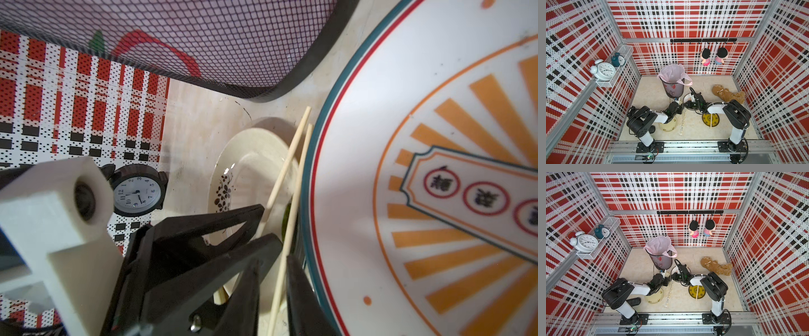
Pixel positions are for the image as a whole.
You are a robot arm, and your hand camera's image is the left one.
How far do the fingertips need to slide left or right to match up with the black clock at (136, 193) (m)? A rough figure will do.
0.29 m left.
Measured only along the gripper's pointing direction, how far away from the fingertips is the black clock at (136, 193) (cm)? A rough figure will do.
27 cm.
